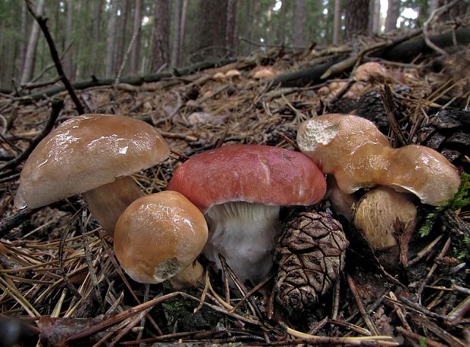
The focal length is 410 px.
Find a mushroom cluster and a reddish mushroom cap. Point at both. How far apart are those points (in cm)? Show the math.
Mushroom cluster: at (236, 196), depth ≈ 16.7 cm
Reddish mushroom cap: at (249, 176), depth ≈ 16.7 cm
Gap across the image ≈ 0.9 cm
Depth gap = 16.7 − 16.7 = 0.0 cm
Total distance = √(gap across the image² + depth gap²) = √(0.9² + 0.0²) = 0.9 cm
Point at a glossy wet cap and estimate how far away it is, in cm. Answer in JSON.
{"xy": [376, 159], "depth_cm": 17.7}
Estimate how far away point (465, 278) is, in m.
0.165
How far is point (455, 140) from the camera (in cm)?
19.7
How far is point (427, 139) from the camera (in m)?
0.204
